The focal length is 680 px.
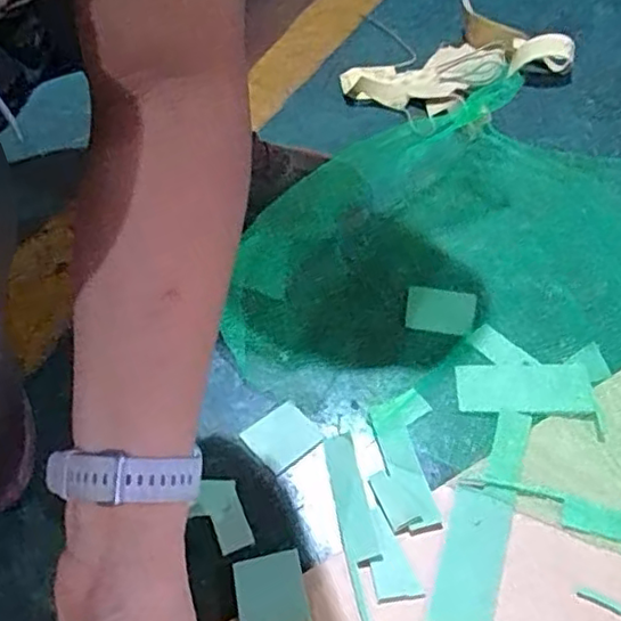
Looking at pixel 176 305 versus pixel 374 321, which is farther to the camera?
pixel 374 321

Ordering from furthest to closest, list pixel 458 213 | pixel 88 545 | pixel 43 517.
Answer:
pixel 458 213, pixel 43 517, pixel 88 545

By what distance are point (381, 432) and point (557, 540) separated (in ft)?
0.439

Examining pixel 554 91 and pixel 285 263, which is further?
pixel 554 91

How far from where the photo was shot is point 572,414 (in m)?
0.479

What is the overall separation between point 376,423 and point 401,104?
1.279 ft

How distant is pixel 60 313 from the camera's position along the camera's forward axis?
0.568 m

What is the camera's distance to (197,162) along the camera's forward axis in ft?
1.066

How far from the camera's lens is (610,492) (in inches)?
17.22

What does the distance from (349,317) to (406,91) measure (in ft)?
1.040

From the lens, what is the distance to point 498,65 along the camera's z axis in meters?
0.733

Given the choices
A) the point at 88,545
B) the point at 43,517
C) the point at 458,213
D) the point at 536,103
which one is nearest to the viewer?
the point at 88,545

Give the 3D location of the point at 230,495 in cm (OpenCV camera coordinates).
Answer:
(-5.4, 12.5, 46.2)

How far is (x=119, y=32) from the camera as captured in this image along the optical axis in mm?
290

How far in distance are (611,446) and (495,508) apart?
0.310 feet

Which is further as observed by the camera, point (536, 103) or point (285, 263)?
point (536, 103)

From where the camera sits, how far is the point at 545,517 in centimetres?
43.7

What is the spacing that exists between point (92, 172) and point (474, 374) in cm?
31.3

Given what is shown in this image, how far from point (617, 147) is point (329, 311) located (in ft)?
1.152

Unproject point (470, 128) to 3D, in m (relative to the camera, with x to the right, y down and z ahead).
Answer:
(0.158, -0.181, 0.678)

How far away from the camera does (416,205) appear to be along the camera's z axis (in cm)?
62.5

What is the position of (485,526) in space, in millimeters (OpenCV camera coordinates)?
(112, 139, 436)

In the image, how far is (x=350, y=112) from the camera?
749mm
